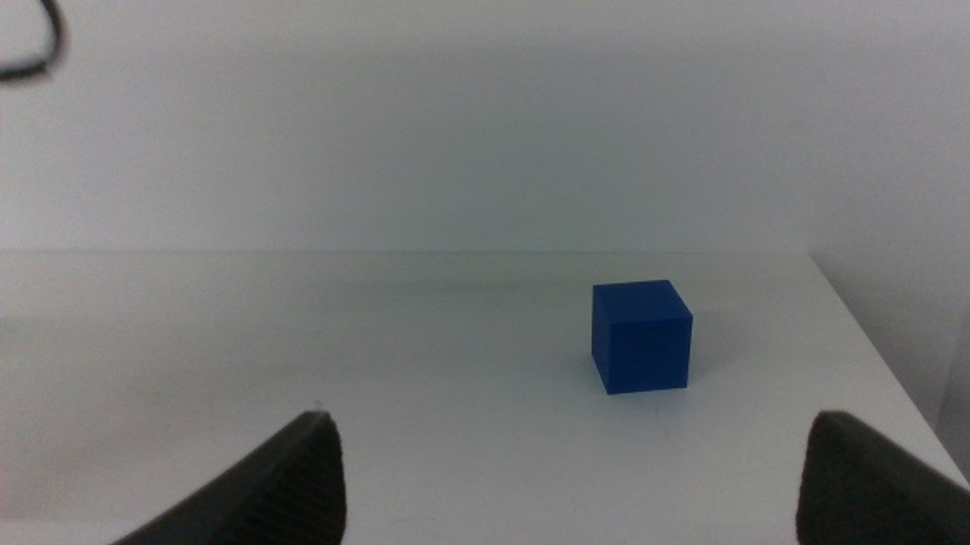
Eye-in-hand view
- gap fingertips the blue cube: 33 centimetres
